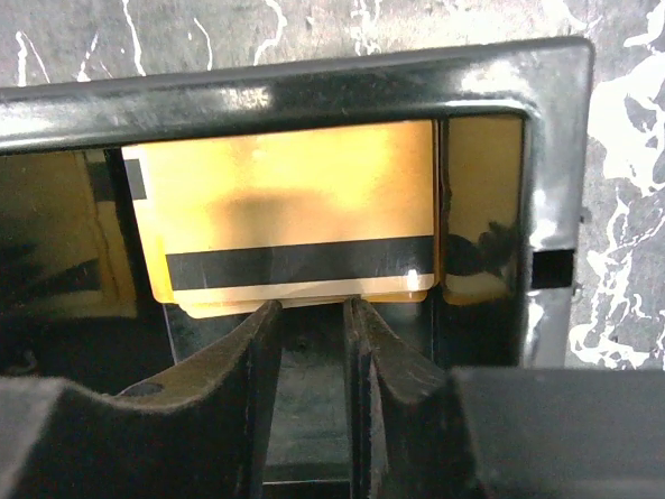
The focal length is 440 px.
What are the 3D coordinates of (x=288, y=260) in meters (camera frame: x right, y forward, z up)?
(-0.014, 0.141, -0.004)

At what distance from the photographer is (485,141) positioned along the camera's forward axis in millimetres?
85

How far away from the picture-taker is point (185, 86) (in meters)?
0.066

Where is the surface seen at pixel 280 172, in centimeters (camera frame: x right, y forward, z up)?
(-1.5, 13.0, 2.3)

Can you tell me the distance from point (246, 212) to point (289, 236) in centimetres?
1.5

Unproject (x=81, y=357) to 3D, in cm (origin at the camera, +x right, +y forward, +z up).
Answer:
(-6.6, 11.5, -2.8)

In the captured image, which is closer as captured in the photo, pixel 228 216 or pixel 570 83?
pixel 570 83

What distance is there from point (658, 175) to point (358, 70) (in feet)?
0.420

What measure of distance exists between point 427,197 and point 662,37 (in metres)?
0.084

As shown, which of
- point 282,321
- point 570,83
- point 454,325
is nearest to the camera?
point 570,83

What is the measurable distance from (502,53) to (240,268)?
101 mm

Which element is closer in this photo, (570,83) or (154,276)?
(570,83)

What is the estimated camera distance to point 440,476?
46 millimetres

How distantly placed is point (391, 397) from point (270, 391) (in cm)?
7.2

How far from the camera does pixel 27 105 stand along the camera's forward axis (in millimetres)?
68

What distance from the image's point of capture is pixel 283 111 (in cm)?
6.7

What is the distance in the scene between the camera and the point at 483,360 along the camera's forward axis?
0.100m

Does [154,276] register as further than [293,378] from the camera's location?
No

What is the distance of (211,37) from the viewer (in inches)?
5.34

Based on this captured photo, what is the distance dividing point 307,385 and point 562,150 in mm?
131

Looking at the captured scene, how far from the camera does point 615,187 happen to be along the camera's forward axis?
143 mm

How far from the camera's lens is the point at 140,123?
2.72 inches

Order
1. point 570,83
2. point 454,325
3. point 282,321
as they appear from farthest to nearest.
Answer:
1. point 282,321
2. point 454,325
3. point 570,83
